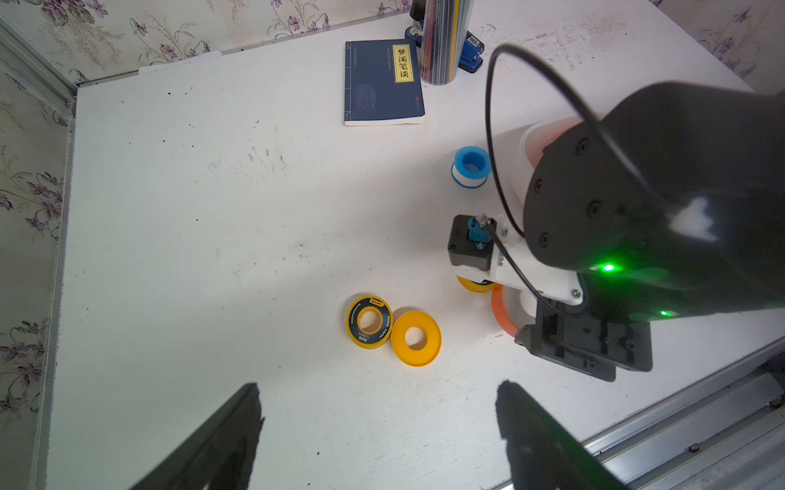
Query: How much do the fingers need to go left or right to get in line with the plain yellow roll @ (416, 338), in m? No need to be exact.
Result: Right 0.03 meters.
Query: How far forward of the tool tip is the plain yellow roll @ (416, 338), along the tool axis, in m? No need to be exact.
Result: Approximately 0.18 meters.
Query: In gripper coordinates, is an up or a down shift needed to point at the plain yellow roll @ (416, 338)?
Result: Down.
